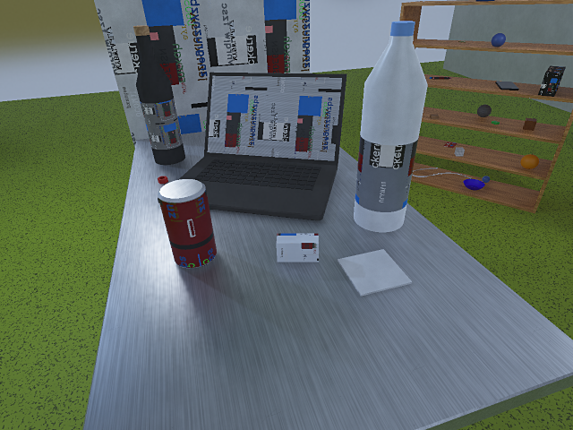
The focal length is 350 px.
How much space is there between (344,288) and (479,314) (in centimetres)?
17.0

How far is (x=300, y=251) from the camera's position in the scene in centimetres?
52.4

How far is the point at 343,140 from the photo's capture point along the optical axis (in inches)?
106.34

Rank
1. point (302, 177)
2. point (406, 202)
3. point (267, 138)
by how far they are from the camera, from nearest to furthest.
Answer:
1. point (406, 202)
2. point (302, 177)
3. point (267, 138)

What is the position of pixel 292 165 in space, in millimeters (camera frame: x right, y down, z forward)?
(13, -115, 809)

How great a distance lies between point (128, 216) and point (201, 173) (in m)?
0.191

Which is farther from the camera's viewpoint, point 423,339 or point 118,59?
point 118,59

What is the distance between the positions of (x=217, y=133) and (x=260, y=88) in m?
0.152

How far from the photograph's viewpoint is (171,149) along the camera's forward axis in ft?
2.788

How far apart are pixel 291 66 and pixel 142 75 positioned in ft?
1.507

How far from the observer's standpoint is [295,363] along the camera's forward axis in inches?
15.31

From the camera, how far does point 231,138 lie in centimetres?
85.7

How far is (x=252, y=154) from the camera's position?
0.847 m

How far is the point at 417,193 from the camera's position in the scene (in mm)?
1960

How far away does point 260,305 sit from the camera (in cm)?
46.4

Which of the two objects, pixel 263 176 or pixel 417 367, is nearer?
pixel 417 367

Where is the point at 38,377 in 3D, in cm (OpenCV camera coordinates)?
(-75.4, 49.5, 106.6)
